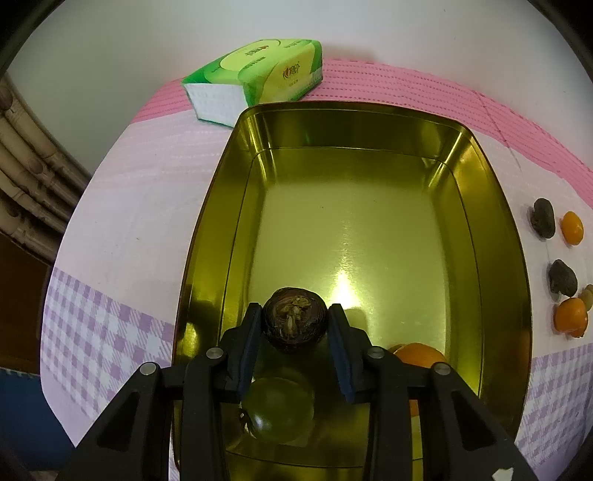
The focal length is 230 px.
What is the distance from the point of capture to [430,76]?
0.231m

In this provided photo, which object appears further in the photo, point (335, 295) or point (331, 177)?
point (331, 177)

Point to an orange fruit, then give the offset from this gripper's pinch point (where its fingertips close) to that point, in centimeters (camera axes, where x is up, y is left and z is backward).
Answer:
(419,358), offset (-1.6, -5.9, 4.2)

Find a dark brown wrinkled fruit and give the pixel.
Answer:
(295,317)

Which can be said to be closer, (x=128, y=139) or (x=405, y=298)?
(x=405, y=298)

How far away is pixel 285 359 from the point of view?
0.399 ft

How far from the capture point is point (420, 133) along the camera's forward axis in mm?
141

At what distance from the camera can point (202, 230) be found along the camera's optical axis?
106mm

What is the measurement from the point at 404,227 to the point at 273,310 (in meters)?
0.103

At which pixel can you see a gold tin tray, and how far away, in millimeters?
(237, 185), 145 millimeters

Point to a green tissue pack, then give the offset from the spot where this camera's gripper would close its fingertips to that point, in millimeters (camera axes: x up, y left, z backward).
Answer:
(256, 76), offset (182, 32, -18)

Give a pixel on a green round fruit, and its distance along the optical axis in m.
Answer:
(278, 411), 0.084 m

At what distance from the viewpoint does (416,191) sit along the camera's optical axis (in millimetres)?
153

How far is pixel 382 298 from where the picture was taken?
5.06 inches

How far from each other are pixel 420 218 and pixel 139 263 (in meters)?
0.220

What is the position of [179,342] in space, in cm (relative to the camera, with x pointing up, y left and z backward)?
(-4.0, 5.1, -8.6)

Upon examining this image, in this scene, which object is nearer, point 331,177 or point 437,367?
point 437,367

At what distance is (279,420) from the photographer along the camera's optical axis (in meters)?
0.083

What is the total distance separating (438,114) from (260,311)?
282 mm

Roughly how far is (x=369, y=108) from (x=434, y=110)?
0.147 meters

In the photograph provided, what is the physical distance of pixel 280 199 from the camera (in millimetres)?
161

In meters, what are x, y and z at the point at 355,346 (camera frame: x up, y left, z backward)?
(-0.037, -0.024, -0.081)
